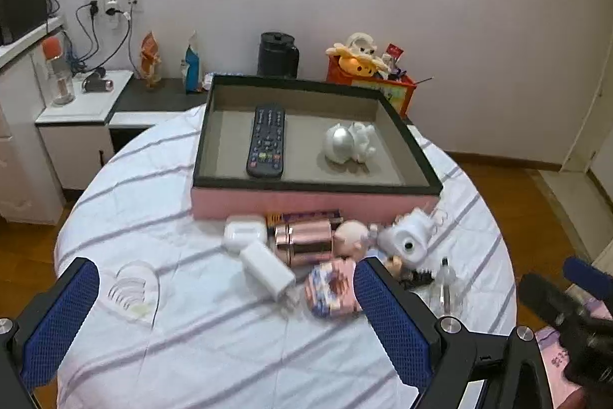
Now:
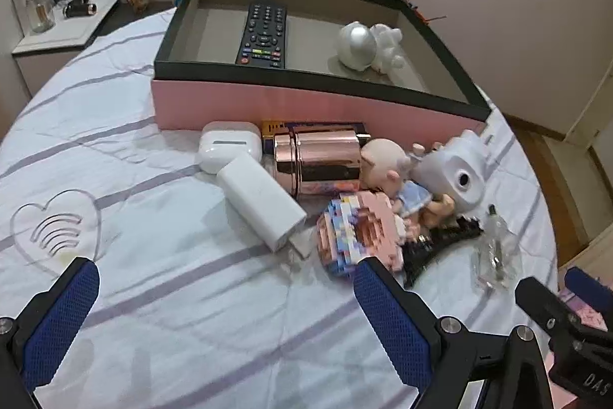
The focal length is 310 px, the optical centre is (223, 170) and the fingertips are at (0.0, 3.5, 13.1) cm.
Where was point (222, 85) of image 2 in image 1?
[238, 192]
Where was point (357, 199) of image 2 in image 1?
[331, 265]
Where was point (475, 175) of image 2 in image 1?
[417, 242]
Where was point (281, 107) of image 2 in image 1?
[280, 204]
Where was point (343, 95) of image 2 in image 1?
[324, 193]
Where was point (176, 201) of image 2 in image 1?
[211, 270]
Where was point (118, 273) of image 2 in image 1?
[174, 318]
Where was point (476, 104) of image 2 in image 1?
[431, 183]
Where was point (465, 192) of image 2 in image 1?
[410, 255]
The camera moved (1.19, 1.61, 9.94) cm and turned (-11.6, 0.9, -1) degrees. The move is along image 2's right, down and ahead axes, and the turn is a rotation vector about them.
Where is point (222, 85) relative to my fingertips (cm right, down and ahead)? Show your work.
Match in image 1: (238, 192)
Lens distortion: small
With the camera's turn undone = (238, 192) rotated by (11.6, -0.9, 1) degrees = (233, 129)
Parallax in y = 129 - 85 = 44 px
Pixels from centre = 129 - 170 = -41 px
Depth = (focal length * move down - pixels from centre * move ahead) / parallax = (310 * 1.61 - (-41) * 9.94) / 44 = (499.1 - (-407.54)) / 44 = 906.64 / 44 = 20.6 cm
Right of the camera: about -0.1 cm
Down from the camera: about -5.8 cm
Offset = (right, down, depth) - fingertips = (-0.1, -5.8, 20.6) - (0.0, 3.5, 13.1) = (-0.1, -9.3, 7.5) cm
Would closing now pinch that exact spot? no
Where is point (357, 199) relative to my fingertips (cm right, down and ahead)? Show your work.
Match in image 1: (331, 265)
Lens distortion: small
With the camera's turn undone = (331, 265) rotated by (11.6, -0.9, 1) degrees = (320, 201)
Parallax in x = 320 - 357 = -37 px
Pixels from centre = 320 - 223 = 97 px
Depth = (focal length * move right - pixels from centre * move ahead) / parallax = (310 * 1.19 - 97 * 9.94) / (-37) = (368.9 - 964.18) / (-37) = -595.28 / (-37) = 16.1 cm
Right of the camera: about 7.5 cm
Down from the camera: about 1.6 cm
Offset = (right, down, depth) - fingertips = (7.5, 1.6, 16.1) - (0.0, 3.5, 13.1) = (7.5, -1.9, 3.0) cm
Would closing now pinch that exact spot? no
